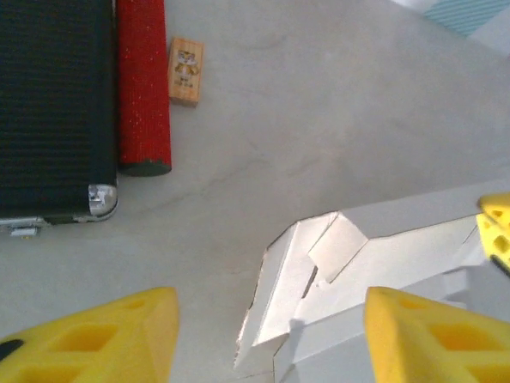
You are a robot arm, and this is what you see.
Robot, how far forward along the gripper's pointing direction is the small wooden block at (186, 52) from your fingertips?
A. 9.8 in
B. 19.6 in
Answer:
A.
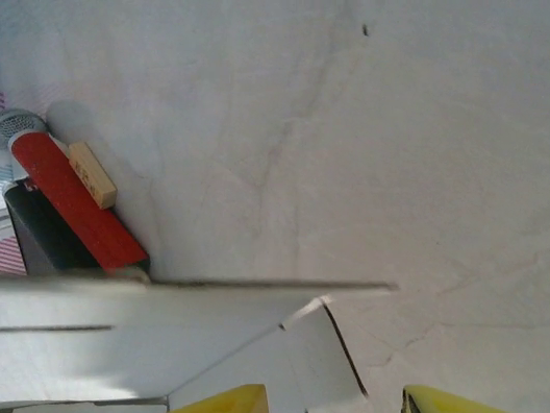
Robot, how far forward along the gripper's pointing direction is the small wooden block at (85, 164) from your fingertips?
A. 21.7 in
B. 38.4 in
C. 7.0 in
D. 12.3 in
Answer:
D.
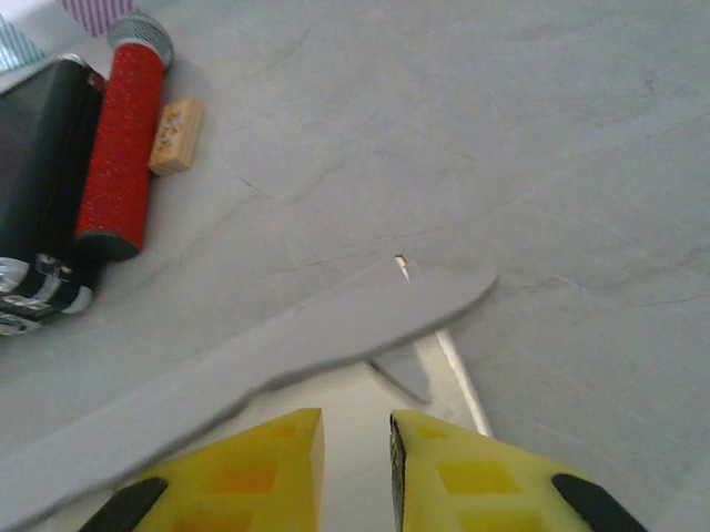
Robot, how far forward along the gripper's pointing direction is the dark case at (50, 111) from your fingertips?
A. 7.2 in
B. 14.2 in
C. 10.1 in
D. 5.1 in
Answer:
C.
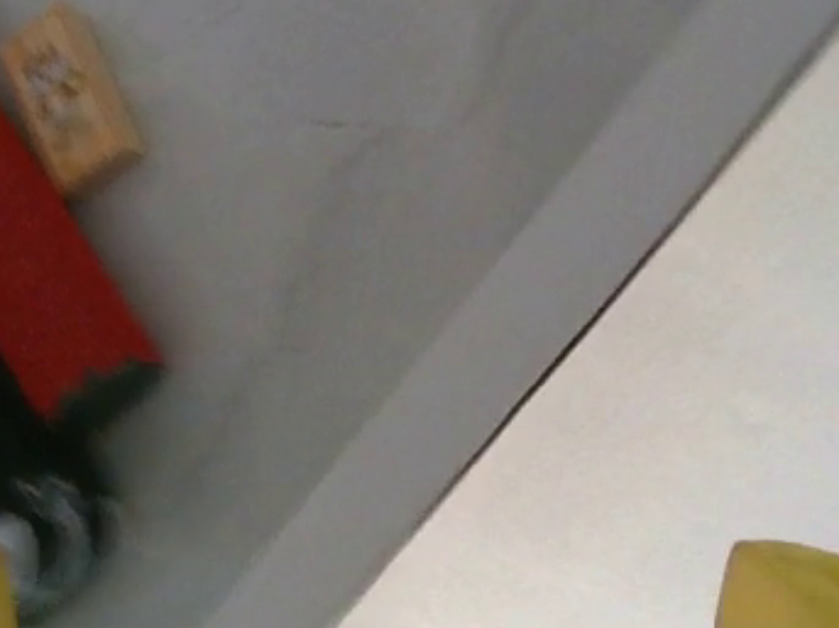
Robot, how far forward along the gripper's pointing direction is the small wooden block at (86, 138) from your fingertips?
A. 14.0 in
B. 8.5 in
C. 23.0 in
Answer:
B.
